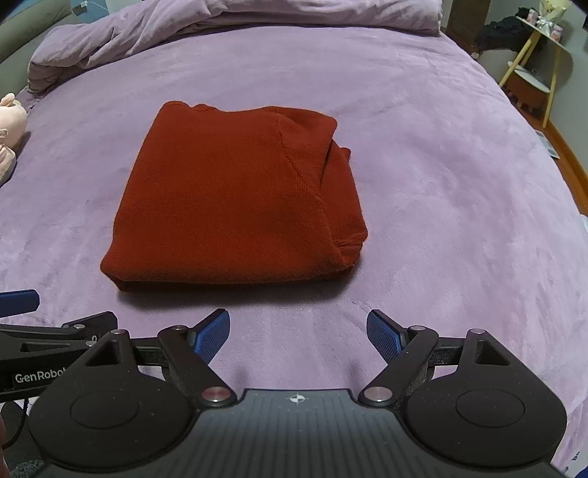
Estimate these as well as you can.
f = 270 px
Query: Report the point-to-point distance between the surface at (189, 150) and the surface at (208, 48).
(a) 21.2 in
(b) 30.1 in
Result: a
Query: When you look at this photo, can you tell me which of the two, the surface at (237, 22) or the surface at (143, 148), is positioned farther away from the camera that took it?
(a) the surface at (143, 148)
(b) the surface at (237, 22)
Result: b
Query: How far does the surface at (231, 461) lie from the point of view of this shot?
(a) 1.4 in
(b) 0.3 in
(c) 0.4 in
(d) 0.8 in
Result: a
Query: Is the surface at (189, 150) nearer the camera than the surface at (401, 50), or is it the reverse?
(a) the surface at (189, 150)
(b) the surface at (401, 50)
Result: a
